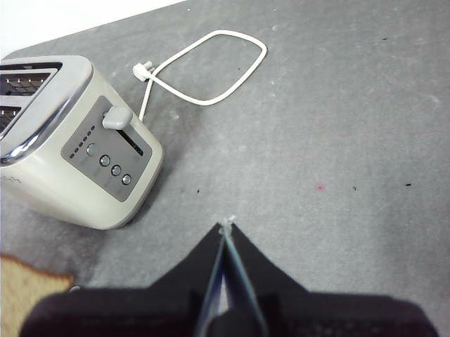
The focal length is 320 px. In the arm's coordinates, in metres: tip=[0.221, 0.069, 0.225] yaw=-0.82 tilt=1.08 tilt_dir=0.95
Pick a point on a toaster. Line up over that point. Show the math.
Toaster: pixel (78, 140)
Spot straight below the gripper: (307, 333)
Offset right in the picture ≈ -0.189 m
Offset up in the picture ≈ 0.164 m
Picture right, in the arm's axes = (cos(yaw), sin(yaw)) = (cos(-0.82), sin(-0.82)) = (0.682, -0.731)
Picture up, in the arm's axes = (-sin(yaw), cos(yaw)) = (0.731, 0.682)
Move = offset right × picture right + offset up × picture up = -0.189 × (0.682, -0.731) + 0.164 × (0.731, 0.682) = (-0.009, 0.250) m
New position = tip + move = (0.221, 0.069) + (-0.009, 0.250) = (0.212, 0.319) m
Length of the move = √((-0.009)² + 0.250²) = 0.250 m
Lined up before the move (within 0.02 m)? 0.250 ≥ 0.02, so no
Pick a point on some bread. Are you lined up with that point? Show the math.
Bread: pixel (29, 298)
Spot straight below the gripper: (307, 333)
Offset right in the picture ≈ -0.330 m
Offset up in the picture ≈ 0.054 m
Picture right, in the arm's axes = (cos(yaw), sin(yaw)) = (cos(-0.82), sin(-0.82)) = (0.682, -0.731)
Picture up, in the arm's axes = (-sin(yaw), cos(yaw)) = (0.731, 0.682)
Move = offset right × picture right + offset up × picture up = -0.330 × (0.682, -0.731) + 0.054 × (0.731, 0.682) = (-0.186, 0.278) m
New position = tip + move = (0.221, 0.069) + (-0.186, 0.278) = (0.035, 0.347) m
Length of the move = √((-0.186)² + 0.278²) = 0.334 m
Lined up (within 0.02 m)? 0.334 ≥ 0.02, so no
